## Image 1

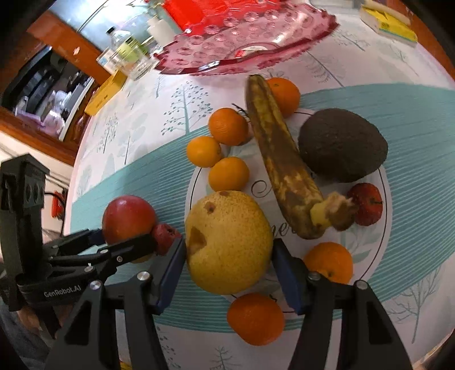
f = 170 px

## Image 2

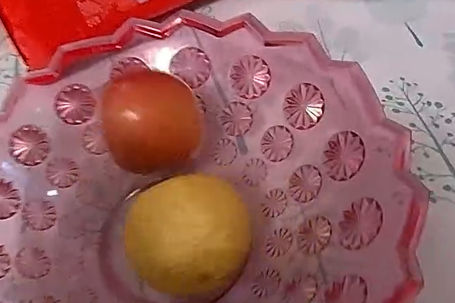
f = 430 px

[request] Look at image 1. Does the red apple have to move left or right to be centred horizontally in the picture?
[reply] right
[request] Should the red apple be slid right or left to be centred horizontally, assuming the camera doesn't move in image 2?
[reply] right
